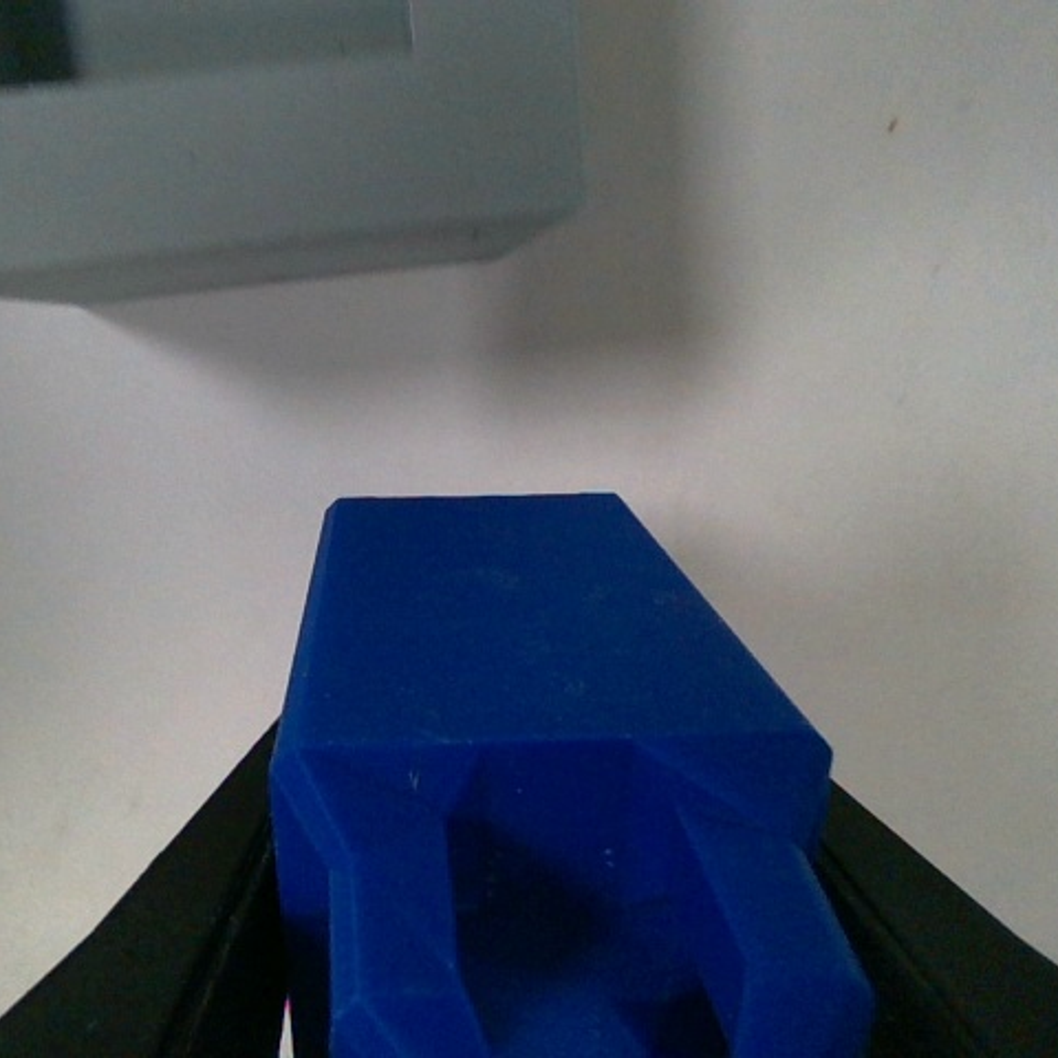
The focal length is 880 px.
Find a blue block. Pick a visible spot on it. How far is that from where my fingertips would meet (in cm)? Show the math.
Where the fingertips would meet: at (490, 736), depth ~ 10.0 cm
Blue block: at (549, 794), depth ~ 7.0 cm
Forward = object depth - fingertip depth = 7.0 - 10.0 = -3.0 cm
Right of the fingertips ~ 0.2 cm
Down from the fingertips ~ -0.2 cm
Distance = sqrt(forward**2 + right**2 + down**2) = sqrt((-3.0)**2 + 0.2**2 + (-0.2)**2) = 3.0 cm
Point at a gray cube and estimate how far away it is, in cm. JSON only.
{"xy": [27, 148], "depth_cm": 10.9}
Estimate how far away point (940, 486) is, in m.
0.219
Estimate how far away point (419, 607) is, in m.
0.093
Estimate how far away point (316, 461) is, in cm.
20.2
